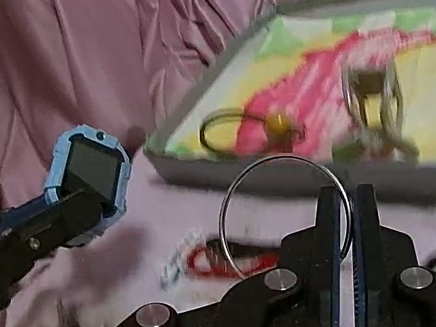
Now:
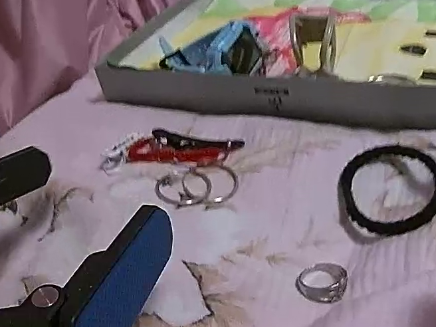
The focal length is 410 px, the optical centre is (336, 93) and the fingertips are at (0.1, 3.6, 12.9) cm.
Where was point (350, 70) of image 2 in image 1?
[421, 122]
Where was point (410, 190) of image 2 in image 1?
out of view
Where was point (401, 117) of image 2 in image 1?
out of view
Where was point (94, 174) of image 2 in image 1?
[151, 294]
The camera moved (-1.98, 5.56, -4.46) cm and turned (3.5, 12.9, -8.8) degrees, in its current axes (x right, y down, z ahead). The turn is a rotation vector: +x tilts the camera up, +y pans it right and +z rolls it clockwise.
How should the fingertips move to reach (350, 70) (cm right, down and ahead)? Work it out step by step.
Same point in image 1: (421, 122)
Lens distortion: small
Without the rotation = (421, 122) rotated by (-3.5, -12.9, 8.8) degrees = (321, 152)
Disparity in y = 152 - 70 = 82 px
Pixels from centre = 152 - 93 = 59 px
Depth = (focal length * move down - pixels from centre * move ahead) / disparity = (410 * 5.56 - 59 * (-4.46)) / 82 = (2279.6 - (-263.14)) / 82 = 2542.74 / 82 = 31.0 cm
Right of the camera = (x - centre x) * depth / focal length = (350 - 336) * 31.0 / 410 = 1.1 cm
Down from the camera = (y - centre y) * depth / focal length = (70 - 93) * 31.0 / 410 = -1.7 cm
Offset = (right, down, depth) - fingertips = (1.1, -1.7, 31.0) - (0.1, 3.6, 12.9) = (1.0, -5.3, 18.1) cm
If I closed now, would that point be between the fingertips? no
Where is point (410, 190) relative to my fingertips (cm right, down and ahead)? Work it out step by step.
Same point in image 1: out of view, so can't triangulate
Depth: about 19.8 cm
Right of the camera: about 3.7 cm
Down from the camera: about 4.8 cm
Offset = (right, down, depth) - fingertips = (3.7, 4.8, 19.8) - (0.1, 3.6, 12.9) = (3.6, 1.2, 6.9) cm
If I closed now, would that point be between the fingertips? no
